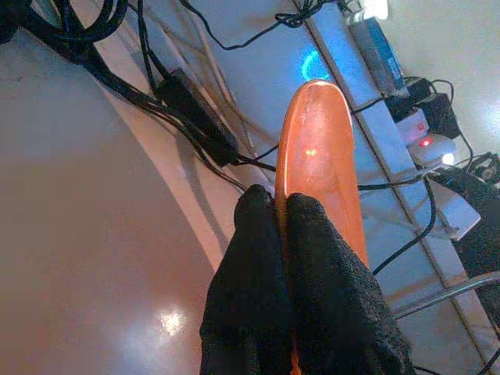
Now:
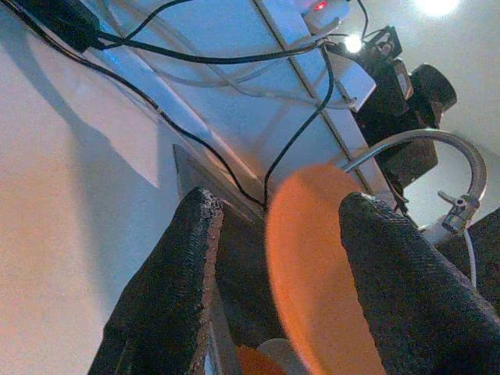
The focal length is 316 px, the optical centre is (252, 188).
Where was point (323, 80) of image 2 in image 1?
[423, 206]
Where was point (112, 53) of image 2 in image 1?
[241, 168]
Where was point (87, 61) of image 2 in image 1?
[224, 174]
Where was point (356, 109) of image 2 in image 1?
[457, 239]
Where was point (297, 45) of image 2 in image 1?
[402, 176]
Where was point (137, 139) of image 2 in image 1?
hidden
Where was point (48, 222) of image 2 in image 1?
hidden
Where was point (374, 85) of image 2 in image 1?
[479, 218]
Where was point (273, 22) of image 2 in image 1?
[381, 154]
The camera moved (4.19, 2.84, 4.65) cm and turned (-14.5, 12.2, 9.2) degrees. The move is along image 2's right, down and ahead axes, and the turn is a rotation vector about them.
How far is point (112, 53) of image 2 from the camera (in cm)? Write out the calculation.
Match in image 1: (241, 168)
Lens distortion: small
Without the rotation = (241, 168) rotated by (14.5, -12.2, -9.2) degrees = (159, 91)
Disparity in x = 159 - 112 = 47 px
Pixels from centre = 159 - 252 = -93 px
Depth = (focal length × move right - pixels from centre × move ahead) / disparity = (316 × 4.19 - (-93) × 4.65) / 47 = (1324.04 - (-432.45)) / 47 = 1756.49 / 47 = 37.4 cm
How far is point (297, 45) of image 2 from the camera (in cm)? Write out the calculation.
Match in image 1: (402, 176)
Lens distortion: small
Without the rotation = (402, 176) rotated by (14.5, -12.2, -9.2) degrees = (321, 79)
Disparity in y = 79 - 45 = 34 px
Pixels from centre = 79 - 188 = -109 px
Depth = (focal length × move down - pixels from centre × move ahead) / disparity = (316 × 2.84 - (-109) × 4.65) / 34 = (897.44 - (-506.85)) / 34 = 1404.29 / 34 = 41.3 cm
